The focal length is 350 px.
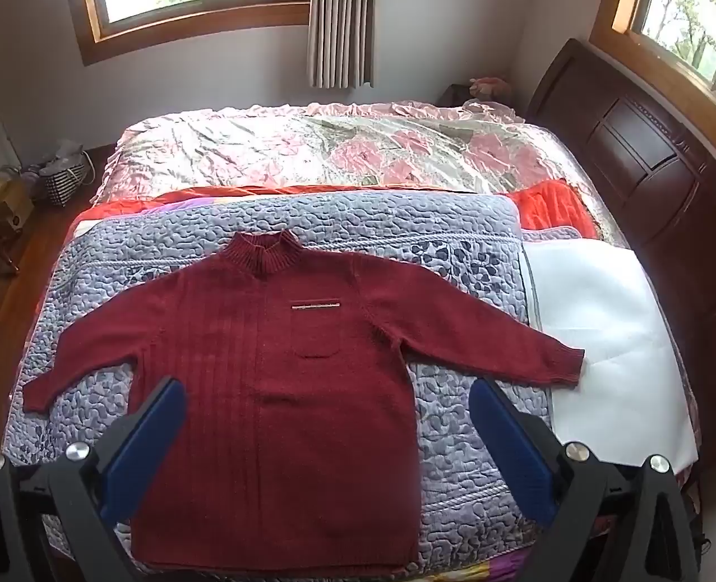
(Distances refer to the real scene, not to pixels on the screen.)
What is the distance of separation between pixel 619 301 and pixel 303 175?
104.3 cm

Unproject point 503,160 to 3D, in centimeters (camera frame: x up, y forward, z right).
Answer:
(49.8, 118.6, 57.1)

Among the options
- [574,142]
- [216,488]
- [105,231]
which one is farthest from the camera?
[574,142]

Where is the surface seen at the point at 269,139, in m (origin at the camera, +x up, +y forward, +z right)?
(0.604, 1.251, -0.345)

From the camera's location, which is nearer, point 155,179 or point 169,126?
point 155,179

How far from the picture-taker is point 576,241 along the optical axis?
712mm

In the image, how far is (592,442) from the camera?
0.51 metres

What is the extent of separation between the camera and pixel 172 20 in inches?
49.07

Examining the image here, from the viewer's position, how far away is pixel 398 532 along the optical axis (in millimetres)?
427

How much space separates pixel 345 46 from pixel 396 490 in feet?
6.19

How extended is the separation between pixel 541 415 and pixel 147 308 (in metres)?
0.79

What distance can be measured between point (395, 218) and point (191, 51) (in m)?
1.74

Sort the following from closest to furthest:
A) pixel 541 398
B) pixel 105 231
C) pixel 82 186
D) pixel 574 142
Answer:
pixel 541 398, pixel 105 231, pixel 574 142, pixel 82 186

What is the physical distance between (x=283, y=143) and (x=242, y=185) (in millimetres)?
281

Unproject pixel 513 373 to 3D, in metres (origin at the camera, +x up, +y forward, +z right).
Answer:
(-0.152, 0.579, 0.288)

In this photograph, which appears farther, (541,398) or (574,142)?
(574,142)

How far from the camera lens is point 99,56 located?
4.092 feet

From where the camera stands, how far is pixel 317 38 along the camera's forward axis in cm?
142.3

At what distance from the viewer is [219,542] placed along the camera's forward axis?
39.2 cm

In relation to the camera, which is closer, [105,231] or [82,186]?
[105,231]

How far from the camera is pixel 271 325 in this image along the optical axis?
0.59m

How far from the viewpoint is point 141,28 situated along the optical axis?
47.84 inches

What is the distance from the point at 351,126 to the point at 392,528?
135.4cm
